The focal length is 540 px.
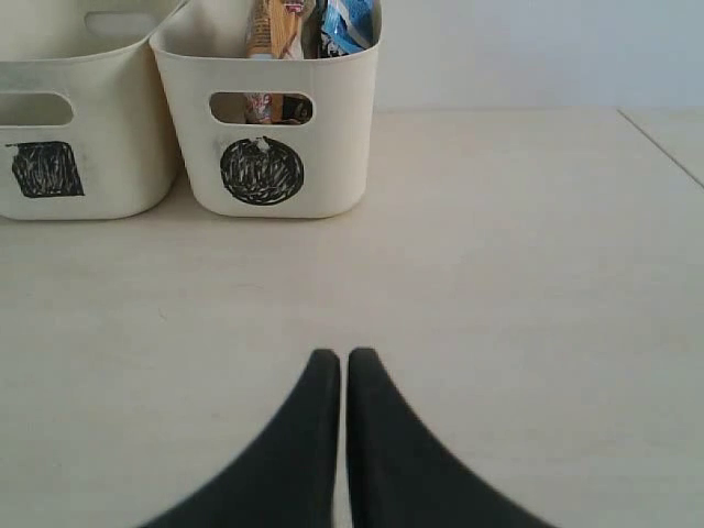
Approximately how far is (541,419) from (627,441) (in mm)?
45

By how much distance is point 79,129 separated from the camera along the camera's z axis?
0.42 meters

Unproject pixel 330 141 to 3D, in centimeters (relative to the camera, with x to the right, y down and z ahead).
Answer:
(-1.5, -7.9, 42.5)

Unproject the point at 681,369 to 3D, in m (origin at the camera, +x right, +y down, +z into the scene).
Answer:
(0.205, 0.079, 0.338)

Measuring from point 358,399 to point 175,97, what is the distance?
14.50 inches

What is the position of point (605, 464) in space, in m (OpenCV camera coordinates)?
(0.133, 0.116, 0.286)

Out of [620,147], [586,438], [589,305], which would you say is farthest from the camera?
[620,147]

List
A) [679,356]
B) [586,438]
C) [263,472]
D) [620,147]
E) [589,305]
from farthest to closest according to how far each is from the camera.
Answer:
[620,147], [589,305], [679,356], [586,438], [263,472]

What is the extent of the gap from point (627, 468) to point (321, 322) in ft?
0.64

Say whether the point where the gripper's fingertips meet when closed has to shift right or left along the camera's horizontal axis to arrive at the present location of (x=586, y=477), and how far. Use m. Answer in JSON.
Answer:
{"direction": "right", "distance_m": 0.122}

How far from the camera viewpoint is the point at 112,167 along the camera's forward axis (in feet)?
1.47

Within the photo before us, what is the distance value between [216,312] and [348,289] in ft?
0.31

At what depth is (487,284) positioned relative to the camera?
1.326 feet

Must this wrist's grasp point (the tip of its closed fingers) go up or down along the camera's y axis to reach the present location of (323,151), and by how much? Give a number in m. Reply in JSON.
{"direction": "up", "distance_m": 0.103}

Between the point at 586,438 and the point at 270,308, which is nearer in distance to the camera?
the point at 586,438

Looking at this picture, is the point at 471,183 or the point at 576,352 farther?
the point at 471,183

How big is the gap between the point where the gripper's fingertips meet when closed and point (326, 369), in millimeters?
17

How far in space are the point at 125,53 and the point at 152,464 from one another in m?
0.30

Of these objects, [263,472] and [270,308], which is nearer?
[263,472]

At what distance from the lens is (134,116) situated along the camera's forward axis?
0.44m

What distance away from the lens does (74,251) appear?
17.32 inches

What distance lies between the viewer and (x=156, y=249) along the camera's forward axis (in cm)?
44.1

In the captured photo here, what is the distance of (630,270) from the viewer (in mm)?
419

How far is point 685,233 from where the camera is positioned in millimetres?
459

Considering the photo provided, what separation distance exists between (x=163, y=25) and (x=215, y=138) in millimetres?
114

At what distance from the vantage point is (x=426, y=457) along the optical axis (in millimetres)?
76

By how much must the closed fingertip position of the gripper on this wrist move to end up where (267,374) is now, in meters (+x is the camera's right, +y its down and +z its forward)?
(-0.050, 0.050, 0.215)
